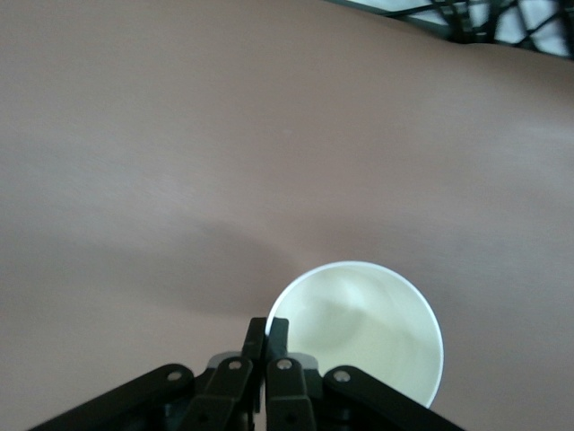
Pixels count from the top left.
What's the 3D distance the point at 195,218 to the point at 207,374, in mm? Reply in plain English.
A string stretched from the point at 195,218 to the point at 207,374 would measure 183 millimeters.
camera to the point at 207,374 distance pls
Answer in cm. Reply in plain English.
The z-distance from the camera to the point at 207,374 is 12.1 centimeters.
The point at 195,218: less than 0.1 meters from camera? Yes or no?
No.
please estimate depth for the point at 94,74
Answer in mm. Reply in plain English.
Relative to the camera, the point at 94,74 sits at a depth of 284 millimeters.
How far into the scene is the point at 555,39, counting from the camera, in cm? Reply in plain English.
The camera is separated from the point at 555,39 by 30.4 centimeters.
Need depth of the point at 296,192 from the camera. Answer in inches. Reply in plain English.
Seen from the camera, the point at 296,192 lies at a depth of 11.5 inches.
